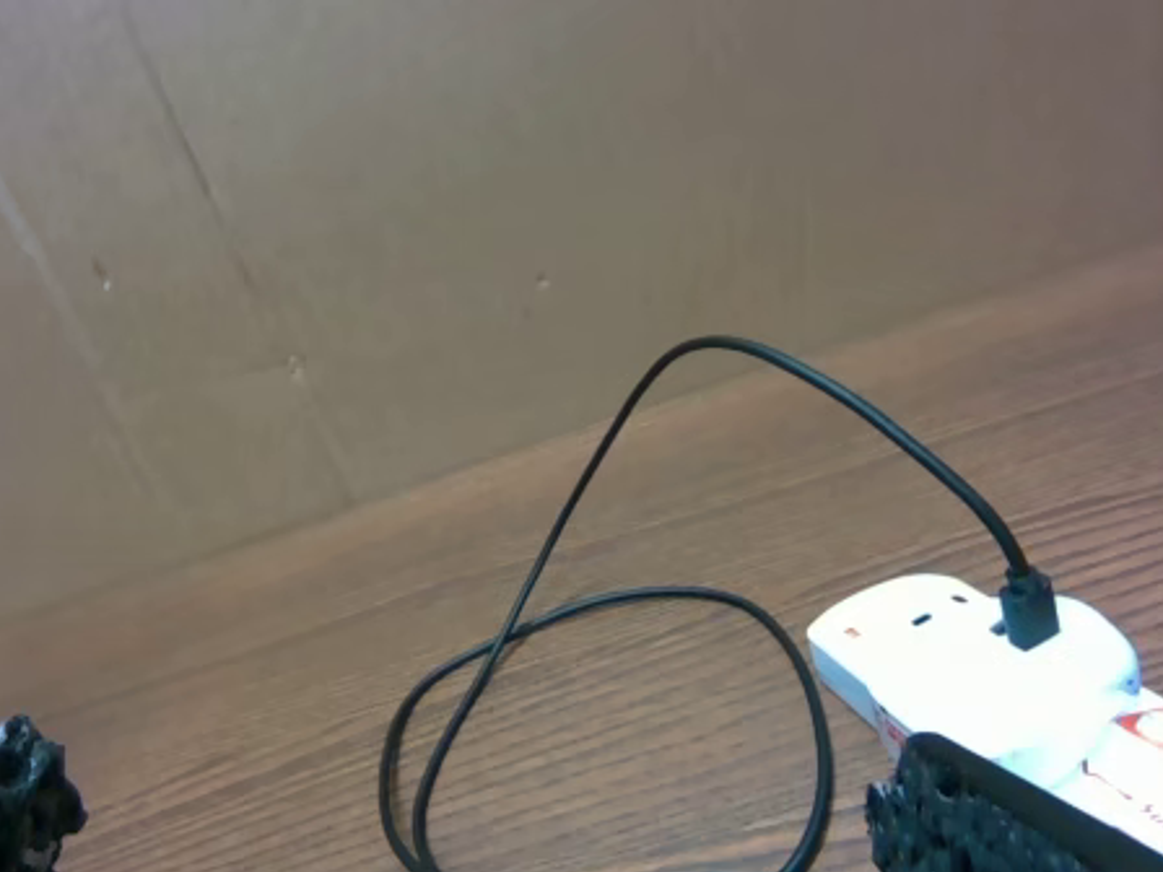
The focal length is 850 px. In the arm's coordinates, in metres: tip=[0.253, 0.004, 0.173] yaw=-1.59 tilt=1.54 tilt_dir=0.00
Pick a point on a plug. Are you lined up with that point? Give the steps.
Plug: at (1026, 593)
Spot straight below the gripper: below the picture
Error right in the picture ~ 0.121 m
Error up in the picture ~ 0.130 m
Picture right, in the arm's axes = (cos(yaw), sin(yaw)) = (cos(-1.59), sin(-1.59)) = (-0.019, -1.000)
Picture up, in the arm's axes = (-sin(yaw), cos(yaw)) = (1.000, -0.019)
Move = error right * picture right + error up * picture up = 0.121 * (-0.019, -1.000) + 0.130 * (1.000, -0.019) = (0.128, -0.123) m
Target = tip + move = (0.253, 0.004) + (0.128, -0.123) = (0.381, -0.119) m
Distance to move = sqrt(0.128**2 + (-0.123)**2) = 0.178 m
Lined up (within 0.02 m)? 0.178 >= 0.02, so no
